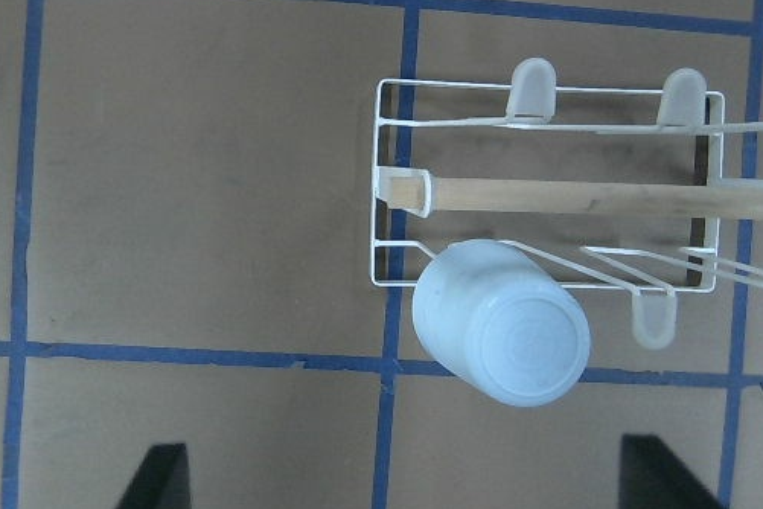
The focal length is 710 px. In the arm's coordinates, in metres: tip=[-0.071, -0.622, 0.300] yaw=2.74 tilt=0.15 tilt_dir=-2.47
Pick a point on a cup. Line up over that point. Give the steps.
Cup: pixel (494, 320)
Where the gripper would land: (335, 297)
Error right in the image ≈ 0.061 m
Error up in the image ≈ 0.007 m, after correcting for the viewing angle (in raw pixels, the point is below the landing spot)
Image right, in the arm's axes = (cos(yaw), sin(yaw)) = (cos(2.74), sin(2.74)) = (-0.920, 0.391)
Image up, in the arm's axes = (-sin(yaw), cos(yaw)) = (-0.391, -0.920)
Move = error right × image right + error up × image up = 0.061 × (-0.920, 0.391) + 0.007 × (-0.391, -0.920) = (-0.059, 0.017) m
New position = tip + move = (-0.071, -0.622) + (-0.059, 0.017) = (-0.130, -0.605) m
Distance to move = √((-0.059)² + 0.017²) = 0.061 m
Lined up already (within 0.02 m)? 0.061 ≥ 0.02, so no
